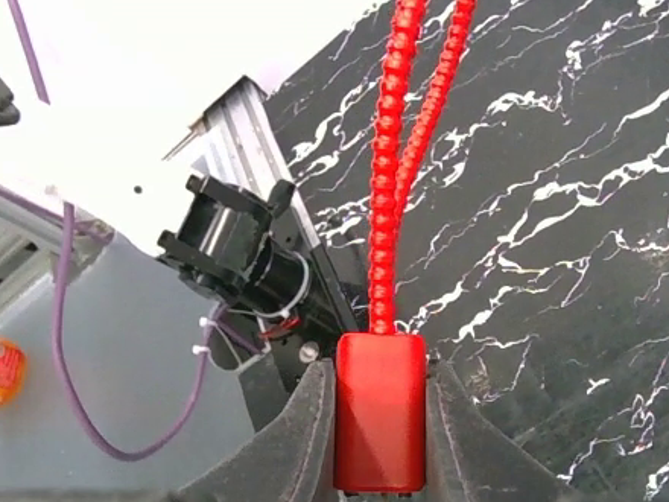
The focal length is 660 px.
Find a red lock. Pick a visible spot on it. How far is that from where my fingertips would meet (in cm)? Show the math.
Where the fingertips would meet: at (358, 368), depth: about 14.9 cm
Red lock: at (380, 434), depth: about 12.6 cm
Forward = object depth - fingertip depth = 12.6 - 14.9 = -2.3 cm
Right of the fingertips: about 0.5 cm
Down from the fingertips: about 1.0 cm
Total distance = sqrt(forward^2 + right^2 + down^2) = sqrt((-2.3)^2 + 0.5^2 + 1.0^2) = 2.6 cm
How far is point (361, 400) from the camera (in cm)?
12.7
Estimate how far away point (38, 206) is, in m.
0.77
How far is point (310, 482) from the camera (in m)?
0.08
